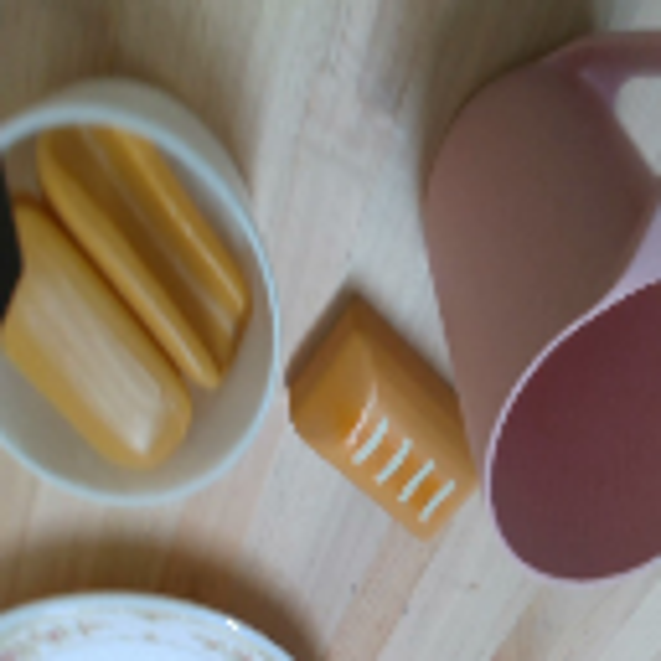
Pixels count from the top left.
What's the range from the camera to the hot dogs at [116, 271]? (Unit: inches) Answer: 8.0 inches
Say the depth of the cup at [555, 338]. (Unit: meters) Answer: 0.154 meters
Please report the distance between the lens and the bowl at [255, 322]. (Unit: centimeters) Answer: 22.2 centimeters
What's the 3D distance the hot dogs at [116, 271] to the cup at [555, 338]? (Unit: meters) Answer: 0.132 meters
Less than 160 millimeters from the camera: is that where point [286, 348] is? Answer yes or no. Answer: No
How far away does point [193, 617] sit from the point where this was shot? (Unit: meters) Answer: 0.298 meters
